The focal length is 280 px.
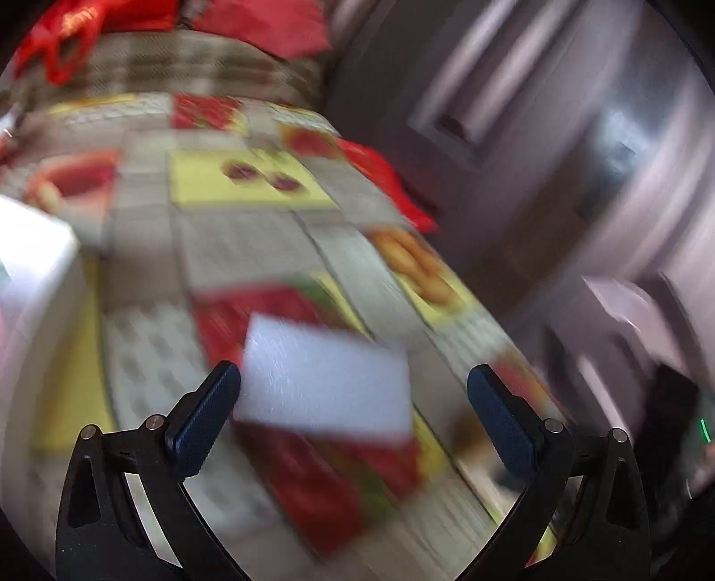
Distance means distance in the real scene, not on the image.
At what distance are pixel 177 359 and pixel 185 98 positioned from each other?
1.267 ft

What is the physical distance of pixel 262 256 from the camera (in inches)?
7.42

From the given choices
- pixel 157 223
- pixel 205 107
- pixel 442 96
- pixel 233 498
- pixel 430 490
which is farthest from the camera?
pixel 442 96

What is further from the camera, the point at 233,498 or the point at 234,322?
the point at 234,322

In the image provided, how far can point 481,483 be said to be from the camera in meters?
0.144

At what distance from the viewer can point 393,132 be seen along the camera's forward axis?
2.062 ft

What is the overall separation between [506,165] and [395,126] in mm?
320

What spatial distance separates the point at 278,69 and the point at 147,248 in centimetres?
48.1

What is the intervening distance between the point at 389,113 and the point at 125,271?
0.724 meters

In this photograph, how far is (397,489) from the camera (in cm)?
12.4

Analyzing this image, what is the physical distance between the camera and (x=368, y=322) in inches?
7.70

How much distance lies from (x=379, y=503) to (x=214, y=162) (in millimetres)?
314

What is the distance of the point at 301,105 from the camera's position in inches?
19.29

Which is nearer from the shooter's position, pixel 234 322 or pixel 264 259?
pixel 234 322

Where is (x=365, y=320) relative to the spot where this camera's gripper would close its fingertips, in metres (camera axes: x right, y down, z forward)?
(0.009, -0.015, 0.065)

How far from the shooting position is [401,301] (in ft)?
0.742

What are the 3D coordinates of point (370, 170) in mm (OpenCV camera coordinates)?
(41, -293, 617)

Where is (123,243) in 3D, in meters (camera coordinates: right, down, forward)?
(-0.154, -0.033, 0.134)

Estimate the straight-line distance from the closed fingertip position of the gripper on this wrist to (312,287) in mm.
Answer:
78

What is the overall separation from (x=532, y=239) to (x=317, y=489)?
1.310ft

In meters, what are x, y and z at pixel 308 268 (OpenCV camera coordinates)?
(-0.034, -0.018, 0.202)

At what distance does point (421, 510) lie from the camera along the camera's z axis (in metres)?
0.119

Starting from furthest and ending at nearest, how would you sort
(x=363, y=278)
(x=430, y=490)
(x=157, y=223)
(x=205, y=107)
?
(x=205, y=107) → (x=363, y=278) → (x=157, y=223) → (x=430, y=490)

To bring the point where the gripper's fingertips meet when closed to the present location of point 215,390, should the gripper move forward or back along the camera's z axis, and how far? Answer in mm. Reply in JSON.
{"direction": "back", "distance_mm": 45}

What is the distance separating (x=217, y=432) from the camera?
3.17 inches

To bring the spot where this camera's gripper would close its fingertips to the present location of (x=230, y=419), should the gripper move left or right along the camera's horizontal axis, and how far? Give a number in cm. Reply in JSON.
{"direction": "left", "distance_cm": 5.9}

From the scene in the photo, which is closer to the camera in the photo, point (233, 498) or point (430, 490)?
point (233, 498)
